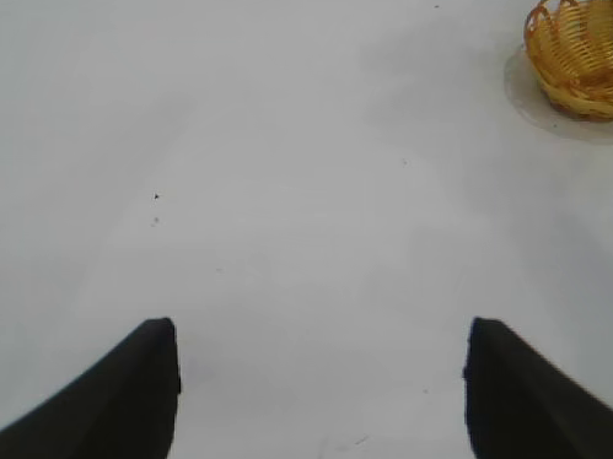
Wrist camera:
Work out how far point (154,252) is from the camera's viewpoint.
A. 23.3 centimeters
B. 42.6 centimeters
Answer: B.
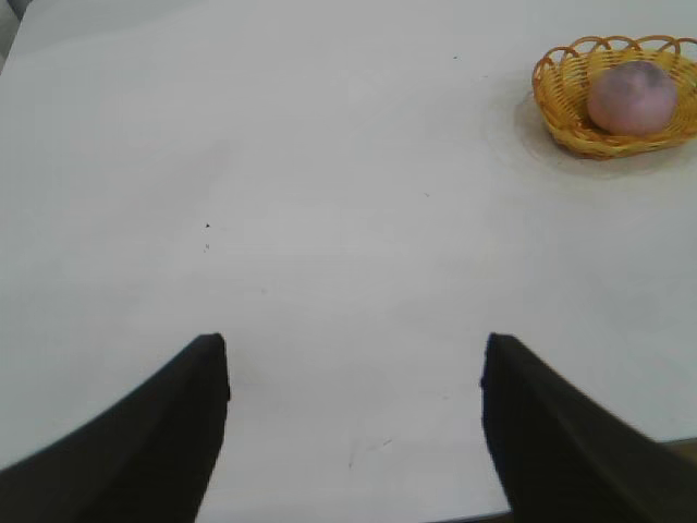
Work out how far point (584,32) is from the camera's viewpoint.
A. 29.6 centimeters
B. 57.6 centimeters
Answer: B.
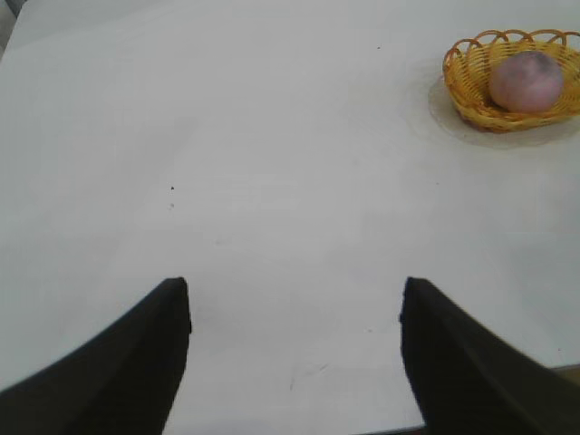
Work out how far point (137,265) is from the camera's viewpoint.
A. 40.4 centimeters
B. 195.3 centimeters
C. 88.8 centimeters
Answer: A.
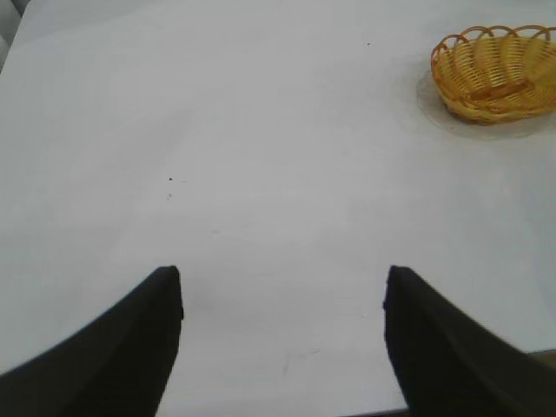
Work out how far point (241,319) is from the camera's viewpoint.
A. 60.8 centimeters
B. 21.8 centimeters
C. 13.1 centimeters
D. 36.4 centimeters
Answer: D.
